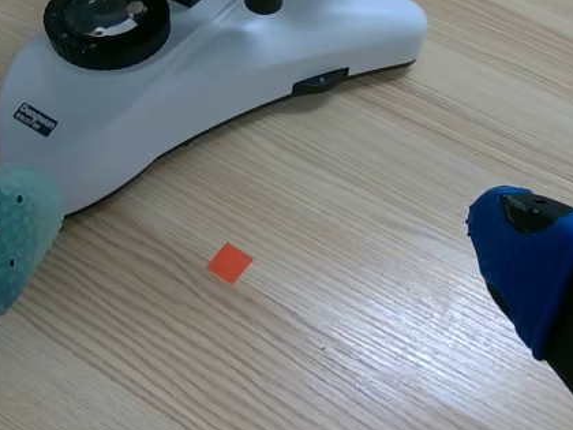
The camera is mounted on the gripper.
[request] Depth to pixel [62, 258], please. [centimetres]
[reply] Pixel [62, 258] sits about 30.1 cm away.
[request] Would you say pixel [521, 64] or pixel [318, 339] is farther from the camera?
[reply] The farther one is pixel [521, 64].
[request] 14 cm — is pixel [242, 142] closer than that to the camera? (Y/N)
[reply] N.
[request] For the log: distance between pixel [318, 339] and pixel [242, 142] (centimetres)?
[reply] Around 13.7 cm, point to point.
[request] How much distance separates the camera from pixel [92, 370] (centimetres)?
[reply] About 27.3 cm.
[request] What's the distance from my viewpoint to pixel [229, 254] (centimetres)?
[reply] The depth is 30.9 cm.
